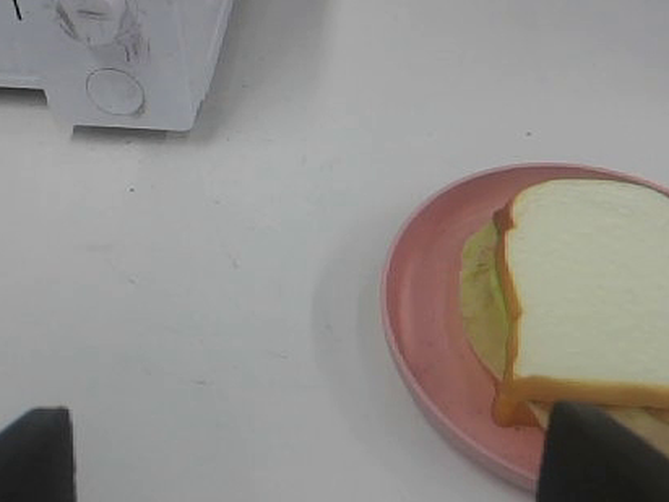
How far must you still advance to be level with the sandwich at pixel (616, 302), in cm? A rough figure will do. roughly 25 centimetres
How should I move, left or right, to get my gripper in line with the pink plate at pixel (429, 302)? right
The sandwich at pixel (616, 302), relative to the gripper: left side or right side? right
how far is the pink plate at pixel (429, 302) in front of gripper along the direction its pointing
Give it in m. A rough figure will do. roughly 0.30 metres
